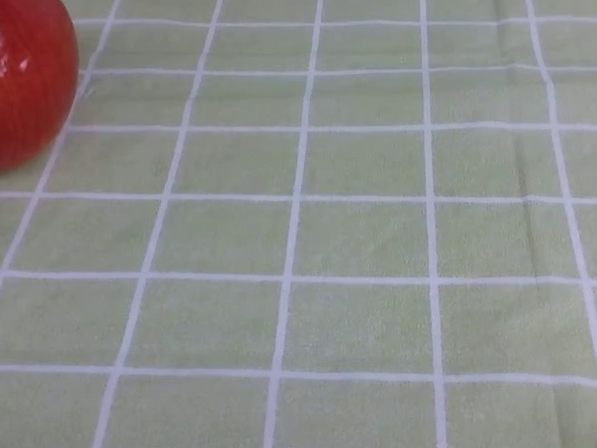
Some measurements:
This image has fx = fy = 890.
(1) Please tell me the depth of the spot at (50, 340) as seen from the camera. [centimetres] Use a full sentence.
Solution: From where the picture was taken, the spot at (50, 340) is about 28.0 centimetres away.
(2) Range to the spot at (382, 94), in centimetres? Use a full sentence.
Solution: Relative to the camera, the spot at (382, 94) sits at a depth of 36.0 centimetres.
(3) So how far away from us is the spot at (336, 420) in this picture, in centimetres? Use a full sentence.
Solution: Measured from the camera, the spot at (336, 420) is 25.2 centimetres away.
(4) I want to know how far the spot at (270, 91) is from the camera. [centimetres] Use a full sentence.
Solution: The estimated depth of the spot at (270, 91) from the camera is 36.7 centimetres.
